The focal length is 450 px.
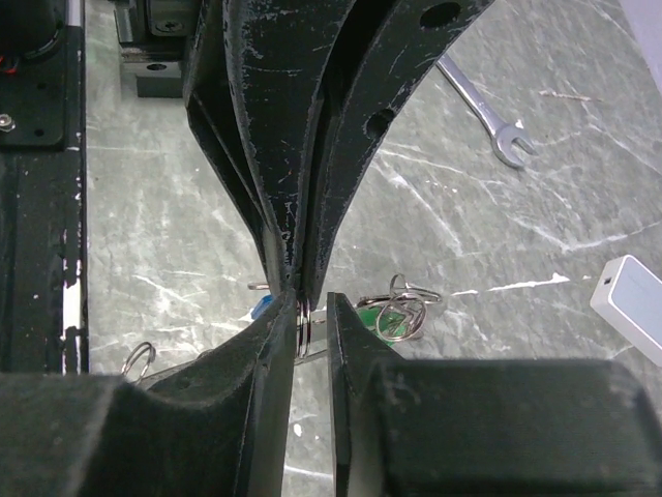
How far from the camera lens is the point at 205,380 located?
0.249 feet

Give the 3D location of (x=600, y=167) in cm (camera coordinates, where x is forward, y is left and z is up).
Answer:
(52.1, -31.5, 9.5)

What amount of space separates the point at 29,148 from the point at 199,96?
0.26 metres

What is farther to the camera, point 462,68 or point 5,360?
point 462,68

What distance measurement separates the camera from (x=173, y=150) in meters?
0.36

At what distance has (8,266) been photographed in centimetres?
29.6

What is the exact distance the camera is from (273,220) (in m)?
0.12

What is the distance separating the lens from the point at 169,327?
317 millimetres

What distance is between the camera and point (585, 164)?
1.689ft

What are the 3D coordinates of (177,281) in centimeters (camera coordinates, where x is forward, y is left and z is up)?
(32.9, 11.3, -2.4)

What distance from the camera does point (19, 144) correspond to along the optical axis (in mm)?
316

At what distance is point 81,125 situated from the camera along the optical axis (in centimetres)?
34.5

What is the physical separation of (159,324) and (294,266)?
21.2cm

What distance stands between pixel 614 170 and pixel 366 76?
21.51 inches

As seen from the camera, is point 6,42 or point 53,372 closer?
point 53,372

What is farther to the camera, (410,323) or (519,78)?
(519,78)

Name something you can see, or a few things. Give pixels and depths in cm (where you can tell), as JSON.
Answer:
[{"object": "blue key", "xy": [264, 307]}, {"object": "green key", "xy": [390, 323], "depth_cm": 37.0}, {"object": "ring", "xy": [302, 316]}]

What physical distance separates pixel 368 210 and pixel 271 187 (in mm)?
290
